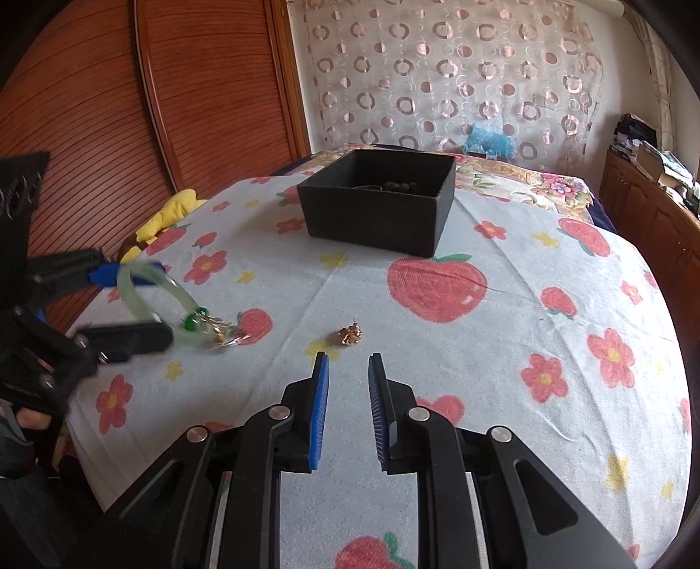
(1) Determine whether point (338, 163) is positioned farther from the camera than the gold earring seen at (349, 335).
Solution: Yes
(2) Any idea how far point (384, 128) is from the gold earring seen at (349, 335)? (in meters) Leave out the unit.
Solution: 2.17
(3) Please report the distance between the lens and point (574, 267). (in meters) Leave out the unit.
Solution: 0.19
